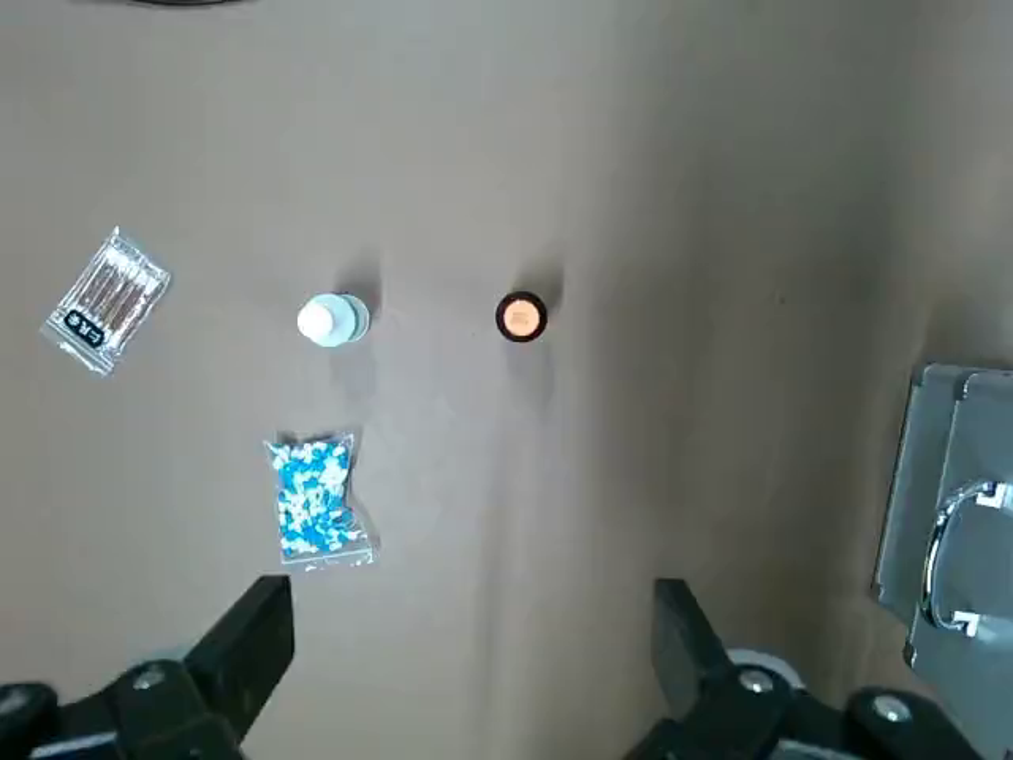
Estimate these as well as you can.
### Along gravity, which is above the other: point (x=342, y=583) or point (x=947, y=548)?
Of point (x=342, y=583) and point (x=947, y=548), point (x=947, y=548) is higher.

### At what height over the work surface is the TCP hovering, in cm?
The tool tip's height over the work surface is 45.4 cm.

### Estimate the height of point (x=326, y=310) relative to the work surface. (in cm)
Point (x=326, y=310) is 9.1 cm above the work surface.

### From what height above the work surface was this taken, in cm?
The lens's height over the work surface is 60.2 cm.

